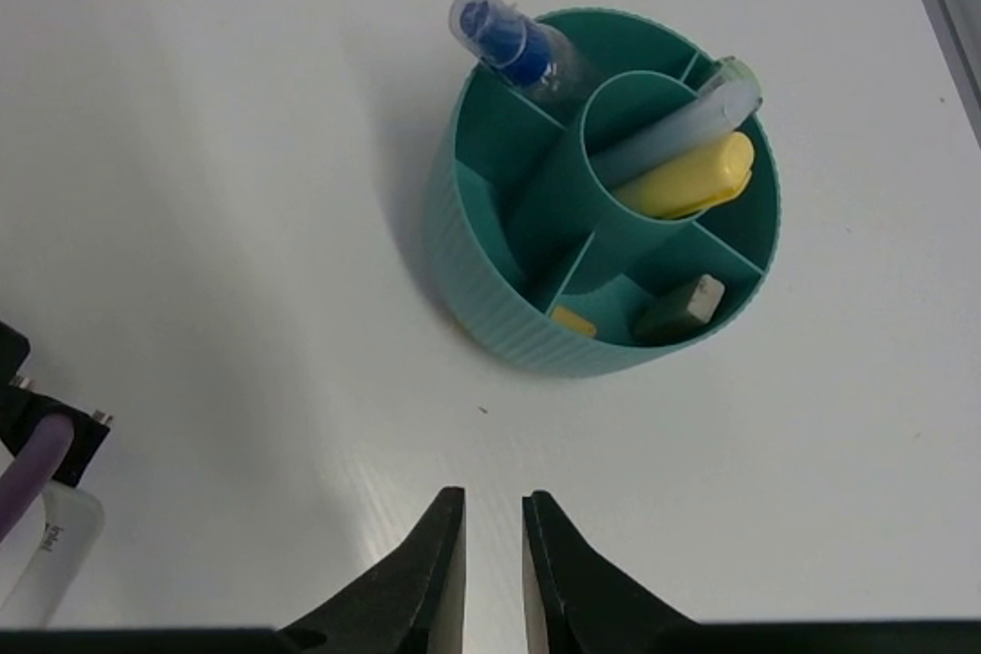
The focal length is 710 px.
Compared with the jaws, is the yellow marker at 703,177 on the left or the right?
Options: right | left

right

How far forward of the tool tip is the yellow marker at 703,177, along the tool axis?
Options: 5.8 in | 10.4 in

5.8 in

